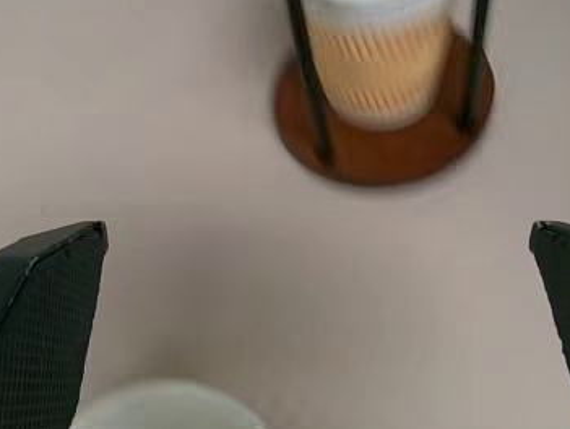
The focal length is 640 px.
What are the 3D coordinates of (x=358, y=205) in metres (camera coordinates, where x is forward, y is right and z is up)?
(0.291, 0.032, 0.004)

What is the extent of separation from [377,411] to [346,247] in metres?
0.070

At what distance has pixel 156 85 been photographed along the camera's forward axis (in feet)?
1.126

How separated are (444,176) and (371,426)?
114mm

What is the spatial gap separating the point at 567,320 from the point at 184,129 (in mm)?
257

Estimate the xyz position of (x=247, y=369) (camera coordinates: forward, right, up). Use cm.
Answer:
(26.4, -1.6, -6.4)

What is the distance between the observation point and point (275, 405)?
0.841ft

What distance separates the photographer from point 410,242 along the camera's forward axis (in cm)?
27.9

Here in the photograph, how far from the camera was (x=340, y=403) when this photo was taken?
253 mm

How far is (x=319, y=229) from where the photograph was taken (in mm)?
288

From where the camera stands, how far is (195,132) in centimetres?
32.4

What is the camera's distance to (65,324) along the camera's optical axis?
0.083m

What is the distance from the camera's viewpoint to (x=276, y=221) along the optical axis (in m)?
0.294

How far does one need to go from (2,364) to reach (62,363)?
0.018 m

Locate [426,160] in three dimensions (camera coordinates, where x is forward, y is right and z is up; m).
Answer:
(0.287, 0.062, 0.024)

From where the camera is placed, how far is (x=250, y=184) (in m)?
0.305
